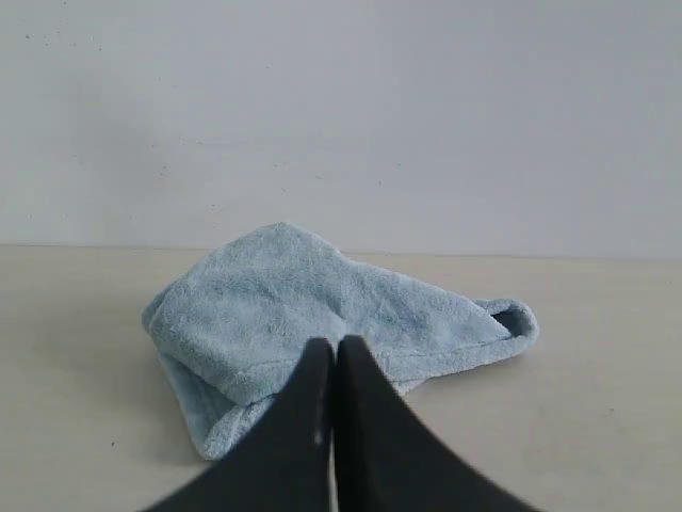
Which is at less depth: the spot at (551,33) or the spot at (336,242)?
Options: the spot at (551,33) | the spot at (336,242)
the spot at (551,33)
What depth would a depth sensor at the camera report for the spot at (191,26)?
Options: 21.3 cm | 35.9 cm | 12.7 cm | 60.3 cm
60.3 cm
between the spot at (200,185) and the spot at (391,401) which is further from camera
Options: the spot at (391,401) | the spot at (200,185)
the spot at (200,185)
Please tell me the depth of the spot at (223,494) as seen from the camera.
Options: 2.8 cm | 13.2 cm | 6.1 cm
6.1 cm
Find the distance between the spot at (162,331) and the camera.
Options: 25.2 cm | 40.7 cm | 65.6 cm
40.7 cm
